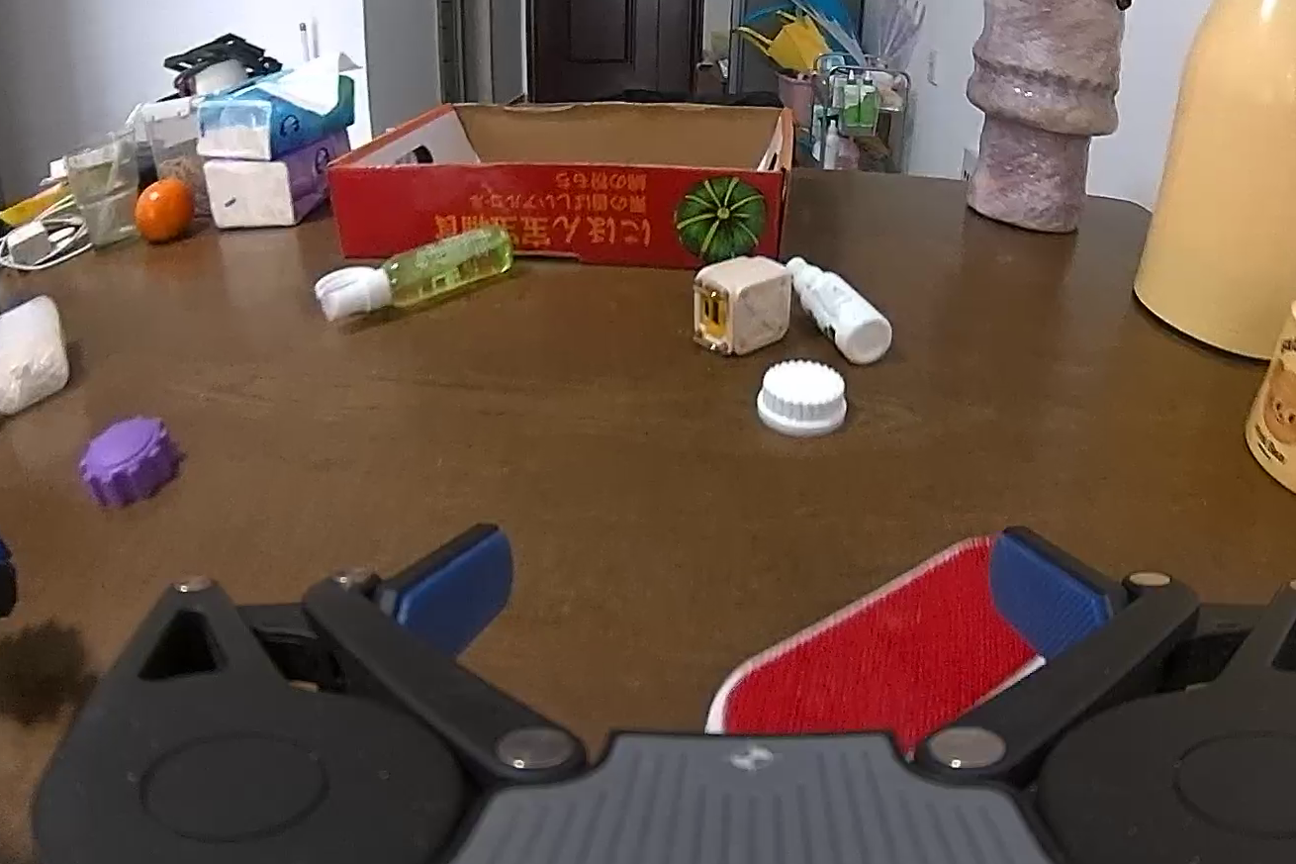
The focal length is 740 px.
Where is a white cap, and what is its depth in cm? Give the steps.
Location: (803, 397)
Endpoints: (757, 398), (845, 398)
Span in pixels = 845 - 757 = 88 px
Real span: about 4.1 cm
Depth = focal length * real span / span in pixels = 740 * 4.1 / 88 = 34.5 cm
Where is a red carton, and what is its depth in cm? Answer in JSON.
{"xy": [564, 209], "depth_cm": 47.1}
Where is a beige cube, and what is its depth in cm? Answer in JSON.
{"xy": [742, 305], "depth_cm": 38.2}
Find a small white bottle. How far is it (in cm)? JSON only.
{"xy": [841, 310], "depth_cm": 39.5}
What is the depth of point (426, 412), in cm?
33.5
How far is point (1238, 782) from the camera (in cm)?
4.4
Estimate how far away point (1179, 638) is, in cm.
7.5
